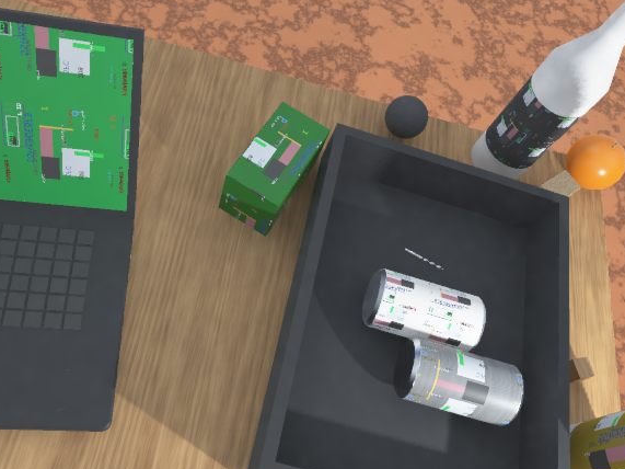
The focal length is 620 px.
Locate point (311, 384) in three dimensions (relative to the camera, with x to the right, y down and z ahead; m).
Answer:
(-0.001, 0.160, 0.664)

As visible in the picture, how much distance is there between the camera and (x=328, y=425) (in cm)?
64.9

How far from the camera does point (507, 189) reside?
763mm

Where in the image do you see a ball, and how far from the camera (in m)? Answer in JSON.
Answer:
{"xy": [406, 116], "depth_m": 0.802}

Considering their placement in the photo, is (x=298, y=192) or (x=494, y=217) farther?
(x=494, y=217)

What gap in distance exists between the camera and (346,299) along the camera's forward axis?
0.72 m

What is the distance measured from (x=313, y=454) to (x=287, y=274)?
0.20 metres

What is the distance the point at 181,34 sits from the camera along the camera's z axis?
1769 mm

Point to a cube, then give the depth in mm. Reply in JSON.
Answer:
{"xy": [581, 369], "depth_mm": 730}

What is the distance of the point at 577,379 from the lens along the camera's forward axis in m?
0.73

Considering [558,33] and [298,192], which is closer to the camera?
[298,192]

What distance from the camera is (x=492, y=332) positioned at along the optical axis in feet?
2.45

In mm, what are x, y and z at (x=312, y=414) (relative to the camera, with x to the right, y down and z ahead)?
(0, 188, 650)

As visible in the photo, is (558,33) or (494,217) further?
(558,33)

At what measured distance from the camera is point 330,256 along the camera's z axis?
2.419 ft

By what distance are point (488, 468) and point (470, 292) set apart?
202 millimetres

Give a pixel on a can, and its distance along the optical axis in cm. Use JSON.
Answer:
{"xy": [423, 310], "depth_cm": 66.4}

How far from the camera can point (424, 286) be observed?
67.8cm

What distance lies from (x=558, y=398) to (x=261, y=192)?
1.233 ft

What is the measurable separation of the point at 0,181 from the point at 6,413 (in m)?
0.24
